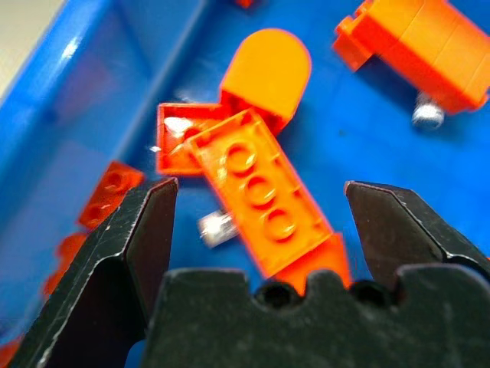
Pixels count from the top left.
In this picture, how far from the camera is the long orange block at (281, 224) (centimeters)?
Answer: Relative to the camera, the long orange block at (281, 224) sits at a depth of 10.8 cm.
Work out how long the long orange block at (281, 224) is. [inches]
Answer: The overall length of the long orange block at (281, 224) works out to 2.2 in.
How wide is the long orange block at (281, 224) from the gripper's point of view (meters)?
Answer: The long orange block at (281, 224) is roughly 0.028 m across.
